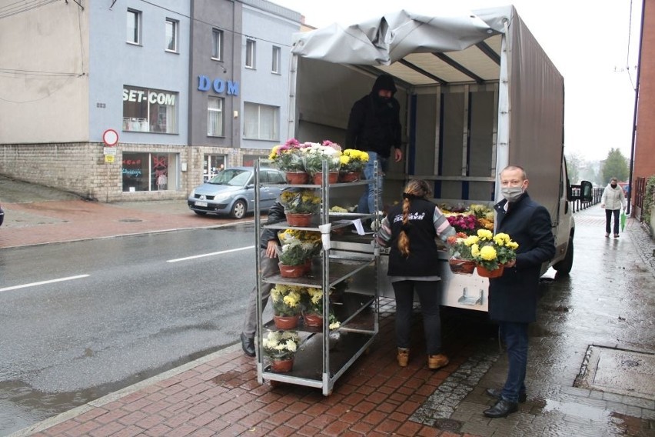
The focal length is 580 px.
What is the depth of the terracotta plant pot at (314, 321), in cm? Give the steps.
Edge pixels: (303, 320), (322, 320)
Physical size ≈ 15.8 cm
Apparent size = 322 − 303 = 19 px
Distance = focal length × physical size / apparent size = 580 × 15.8 / 19 = 482.3 cm
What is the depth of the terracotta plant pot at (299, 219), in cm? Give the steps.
Edge pixels: (286, 219), (312, 220)
Physical size ≈ 21.3 cm
Apparent size = √((312 − 286)² + (220 − 219)²) = 26 px
Distance = focal length × physical size / apparent size = 580 × 21.3 / 26 = 475.2 cm
